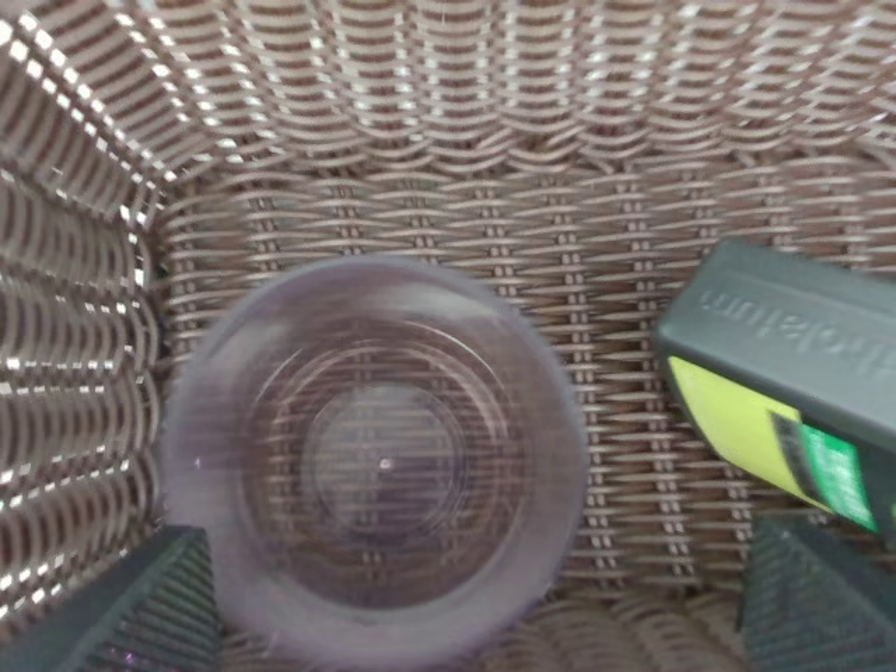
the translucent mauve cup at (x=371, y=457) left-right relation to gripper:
left
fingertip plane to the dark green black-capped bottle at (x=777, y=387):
6.7 centimeters
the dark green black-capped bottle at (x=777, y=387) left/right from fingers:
right: 6.8 centimeters
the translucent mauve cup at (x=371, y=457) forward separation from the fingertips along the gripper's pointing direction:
10.5 centimeters
